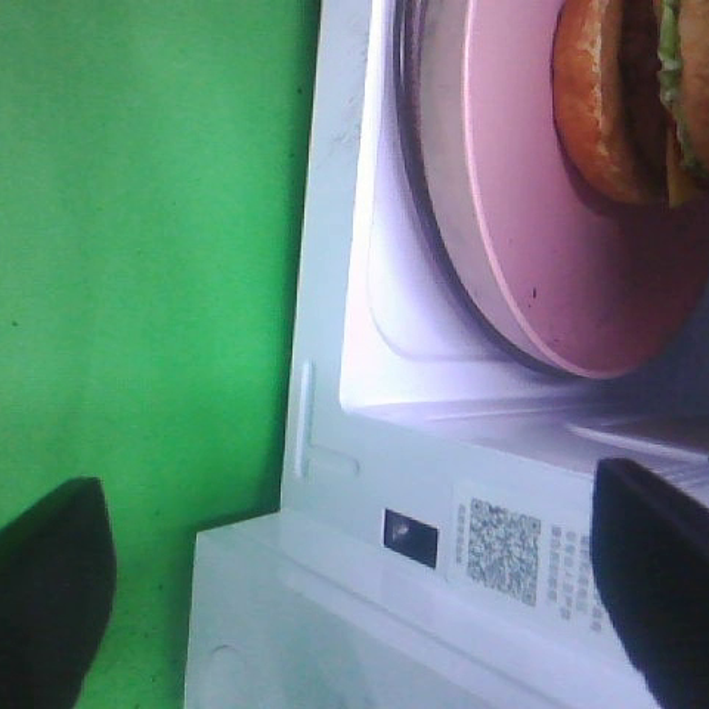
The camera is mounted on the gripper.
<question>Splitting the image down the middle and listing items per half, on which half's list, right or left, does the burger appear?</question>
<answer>right</answer>
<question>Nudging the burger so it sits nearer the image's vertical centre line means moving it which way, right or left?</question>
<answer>left</answer>
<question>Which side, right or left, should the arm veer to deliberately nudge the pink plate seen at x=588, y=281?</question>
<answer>right</answer>
